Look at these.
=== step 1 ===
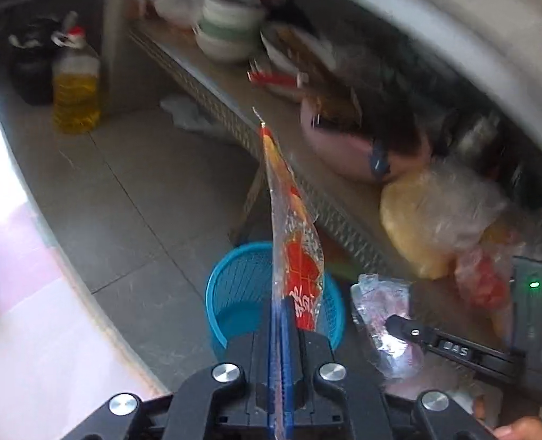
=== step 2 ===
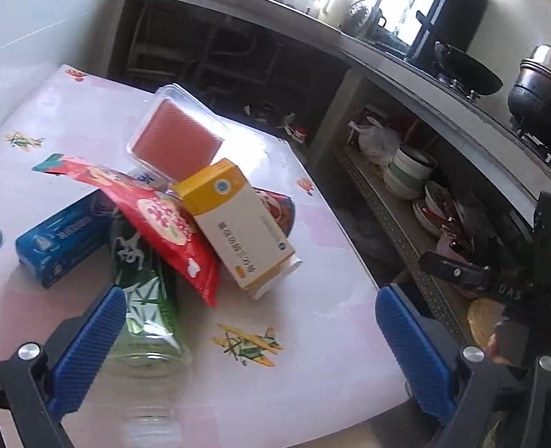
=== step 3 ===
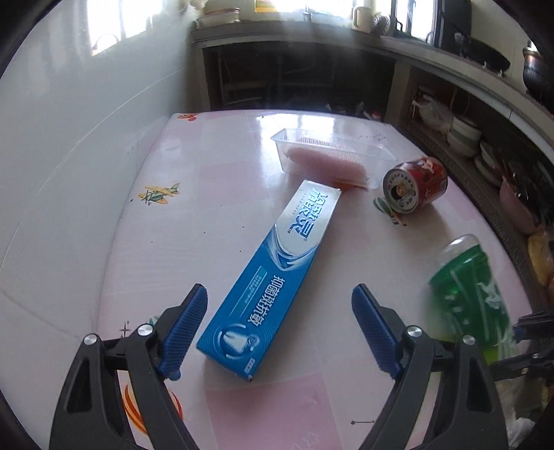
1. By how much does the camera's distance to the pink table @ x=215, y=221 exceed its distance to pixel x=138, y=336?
18.0 centimetres
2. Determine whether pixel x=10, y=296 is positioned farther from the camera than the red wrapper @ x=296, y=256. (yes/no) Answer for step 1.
yes
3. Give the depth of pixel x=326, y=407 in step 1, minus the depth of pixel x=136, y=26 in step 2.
-117.6 centimetres
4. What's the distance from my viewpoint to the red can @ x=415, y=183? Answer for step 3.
20.4 centimetres
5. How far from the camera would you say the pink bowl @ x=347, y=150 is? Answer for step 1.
51.0 centimetres
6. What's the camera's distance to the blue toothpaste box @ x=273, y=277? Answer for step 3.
16.2 centimetres
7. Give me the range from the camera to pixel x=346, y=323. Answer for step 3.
16.8 centimetres
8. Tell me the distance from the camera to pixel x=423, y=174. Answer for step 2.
97.6 centimetres
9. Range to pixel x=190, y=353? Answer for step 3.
14.8 centimetres
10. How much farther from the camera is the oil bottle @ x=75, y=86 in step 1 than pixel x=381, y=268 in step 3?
60.4 centimetres
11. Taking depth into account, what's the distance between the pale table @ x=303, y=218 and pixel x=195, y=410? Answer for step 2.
34.2 centimetres
